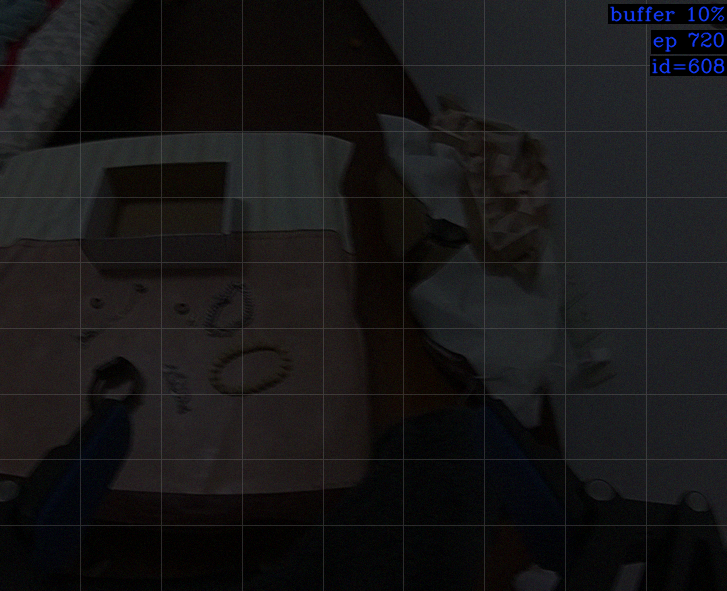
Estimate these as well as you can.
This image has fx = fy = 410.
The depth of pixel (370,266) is one hundred seven centimetres.
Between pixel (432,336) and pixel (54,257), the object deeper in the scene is pixel (432,336).
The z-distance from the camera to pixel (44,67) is fifty-nine centimetres.
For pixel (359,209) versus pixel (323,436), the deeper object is pixel (359,209).
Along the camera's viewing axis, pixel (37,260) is forty-two centimetres out.
